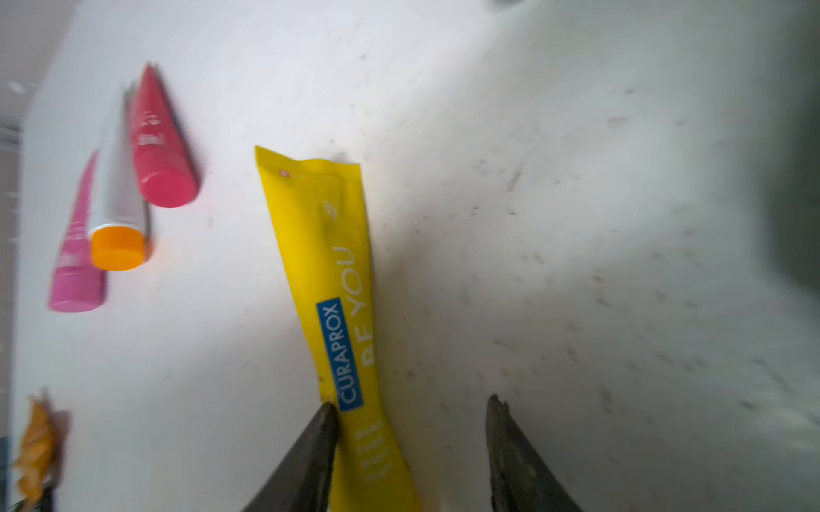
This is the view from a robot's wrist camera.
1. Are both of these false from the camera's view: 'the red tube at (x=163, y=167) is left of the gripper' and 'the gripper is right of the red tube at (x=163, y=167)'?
no
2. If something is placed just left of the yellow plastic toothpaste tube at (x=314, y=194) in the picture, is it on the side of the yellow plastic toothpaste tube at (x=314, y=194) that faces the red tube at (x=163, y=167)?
yes
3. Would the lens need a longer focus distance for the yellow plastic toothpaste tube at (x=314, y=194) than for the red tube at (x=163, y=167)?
no
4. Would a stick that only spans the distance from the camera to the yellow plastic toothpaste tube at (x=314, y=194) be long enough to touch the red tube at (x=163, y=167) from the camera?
no
